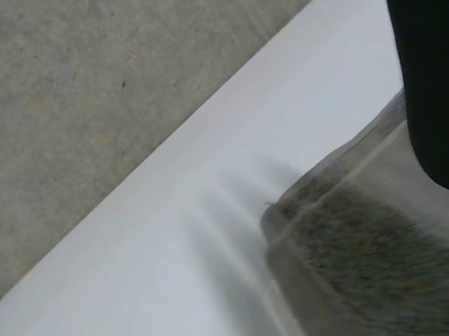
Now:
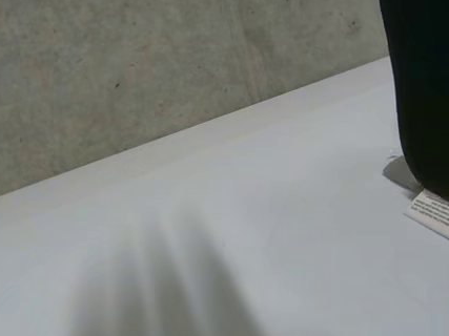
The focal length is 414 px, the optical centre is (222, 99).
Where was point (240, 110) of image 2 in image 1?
[255, 56]
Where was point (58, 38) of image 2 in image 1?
[42, 62]
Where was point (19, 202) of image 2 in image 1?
[84, 239]
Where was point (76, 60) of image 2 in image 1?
[71, 77]
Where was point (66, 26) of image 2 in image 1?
[45, 47]
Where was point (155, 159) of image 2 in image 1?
[197, 141]
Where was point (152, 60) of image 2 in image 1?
[147, 43]
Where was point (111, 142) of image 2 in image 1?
[144, 142]
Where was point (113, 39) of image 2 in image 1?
[98, 39]
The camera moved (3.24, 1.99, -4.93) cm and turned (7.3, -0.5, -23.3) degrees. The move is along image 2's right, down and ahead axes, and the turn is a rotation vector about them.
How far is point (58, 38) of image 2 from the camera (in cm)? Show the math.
Same point in image 1: (42, 62)
Lens distortion: small
With the camera's turn undone = (42, 62) rotated by (-7.3, 0.5, 23.3) degrees = (67, 47)
Disparity in x = 67 − 58 = 9 px, too small to triangulate
Depth by eye ≈ 59.8 cm
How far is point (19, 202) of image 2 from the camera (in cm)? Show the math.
Same point in image 1: (84, 239)
Lens distortion: small
With the camera's turn undone = (84, 239) rotated by (-7.3, 0.5, 23.3) degrees = (25, 229)
Disparity in y = 229 − 202 = 27 px
Pixels from centre = 229 − 99 = 130 px
Depth = (focal length × move down − pixels from centre × move ahead) / disparity = (414 × 1.99 − 130 × (-4.93)) / 27 = (823.86 − (-640.9)) / 27 = 1464.76 / 27 = 54.3 cm
